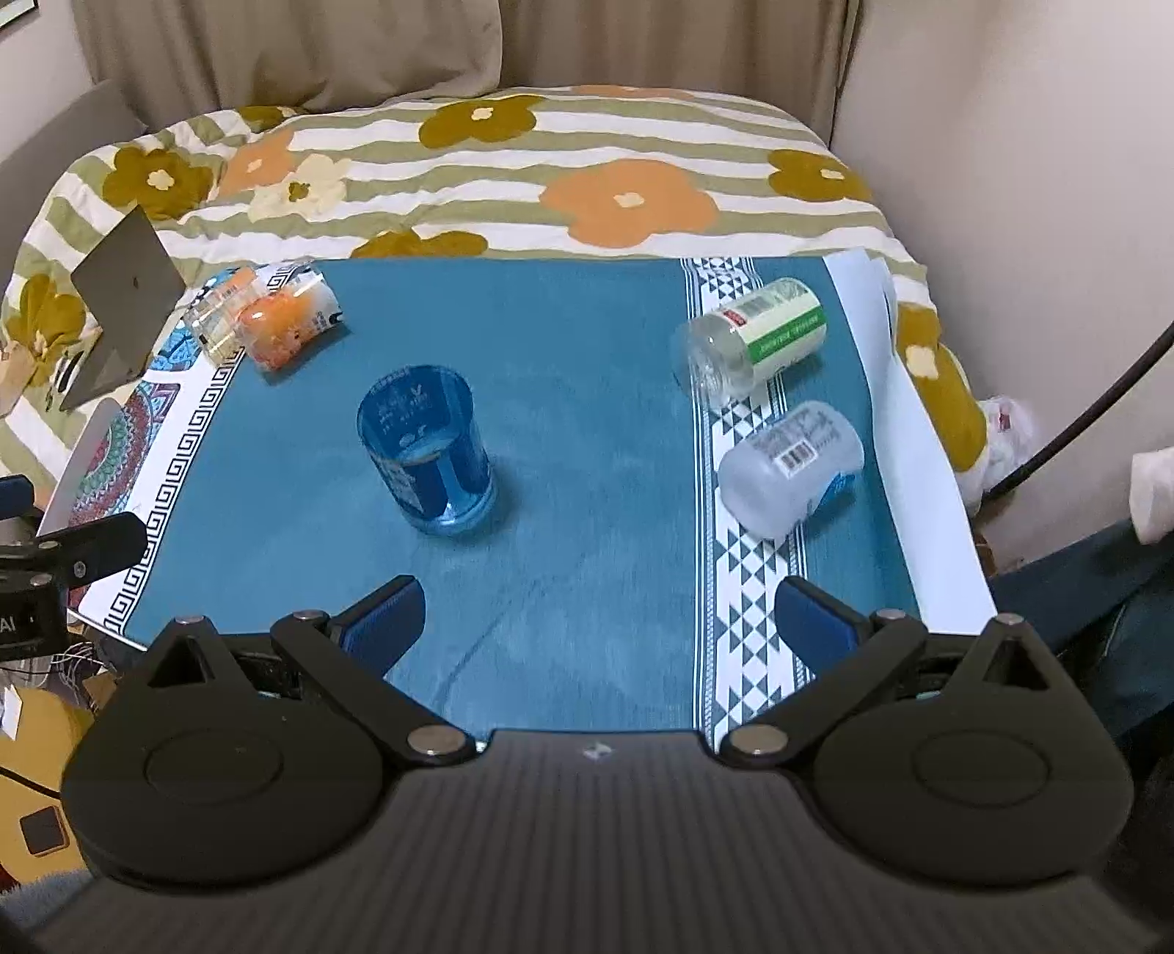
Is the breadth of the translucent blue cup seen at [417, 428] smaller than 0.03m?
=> No
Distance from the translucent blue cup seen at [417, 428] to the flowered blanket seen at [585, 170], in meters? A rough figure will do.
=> Roughly 0.76m
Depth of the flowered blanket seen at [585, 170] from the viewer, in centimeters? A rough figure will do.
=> Roughly 89cm
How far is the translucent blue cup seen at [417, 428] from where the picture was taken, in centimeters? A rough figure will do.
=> Roughly 32cm
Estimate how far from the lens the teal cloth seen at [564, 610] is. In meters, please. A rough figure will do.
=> Roughly 0.31m
